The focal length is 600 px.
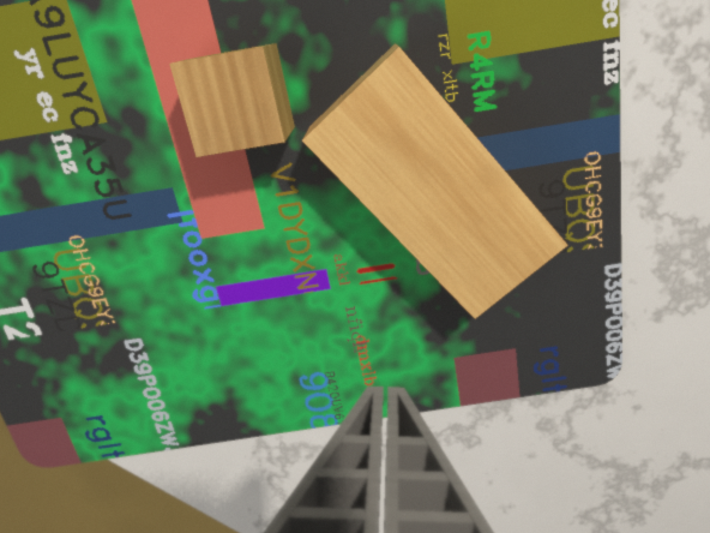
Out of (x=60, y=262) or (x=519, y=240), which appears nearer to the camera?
(x=519, y=240)

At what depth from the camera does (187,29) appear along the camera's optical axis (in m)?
0.220

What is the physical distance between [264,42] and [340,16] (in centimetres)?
2.9

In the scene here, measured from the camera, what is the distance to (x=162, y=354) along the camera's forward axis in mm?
271

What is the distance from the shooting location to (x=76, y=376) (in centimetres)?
27.6

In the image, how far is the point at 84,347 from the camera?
27.0 cm

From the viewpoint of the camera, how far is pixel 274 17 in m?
0.217

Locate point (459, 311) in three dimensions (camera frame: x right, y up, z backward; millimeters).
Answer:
(46, -20, -260)

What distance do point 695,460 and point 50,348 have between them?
1.012 ft

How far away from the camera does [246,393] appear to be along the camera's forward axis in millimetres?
278

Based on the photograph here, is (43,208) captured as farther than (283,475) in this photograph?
No

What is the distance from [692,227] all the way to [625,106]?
0.201ft

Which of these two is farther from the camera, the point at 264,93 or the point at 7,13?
the point at 7,13

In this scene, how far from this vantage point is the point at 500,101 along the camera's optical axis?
0.226 metres

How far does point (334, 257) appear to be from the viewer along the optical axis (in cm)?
25.2

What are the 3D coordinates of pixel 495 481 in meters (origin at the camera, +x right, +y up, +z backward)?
(0.071, -0.108, -0.297)

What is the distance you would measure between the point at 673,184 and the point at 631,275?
4.2 centimetres
